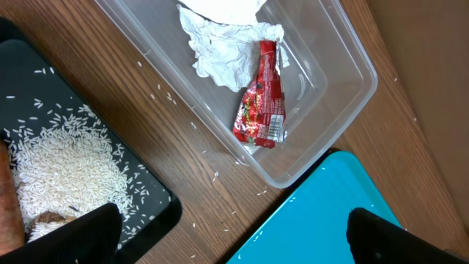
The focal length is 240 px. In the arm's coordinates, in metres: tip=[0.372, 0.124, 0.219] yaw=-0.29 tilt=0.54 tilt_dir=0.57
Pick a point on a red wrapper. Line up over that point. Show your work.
Red wrapper: at (264, 99)
Where the gripper would land: (169, 149)
Error right in the picture ≈ 0.117 m
Error up in the picture ≈ 0.065 m
Picture right, in the arm's axes = (cos(yaw), sin(yaw)) = (cos(-0.29), sin(-0.29)) = (0.958, -0.286)
Picture up, in the arm's axes = (-sin(yaw), cos(yaw)) = (0.286, 0.958)
Move = error right × picture right + error up × picture up = 0.117 × (0.958, -0.286) + 0.065 × (0.286, 0.958) = (0.131, 0.029) m
New position = tip + move = (0.372, 0.124) + (0.131, 0.029) = (0.503, 0.153) m
Length of the move = √(0.131² + 0.029²) = 0.134 m
Lined up before moving (within 0.02 m)? 0.134 ≥ 0.02, so no
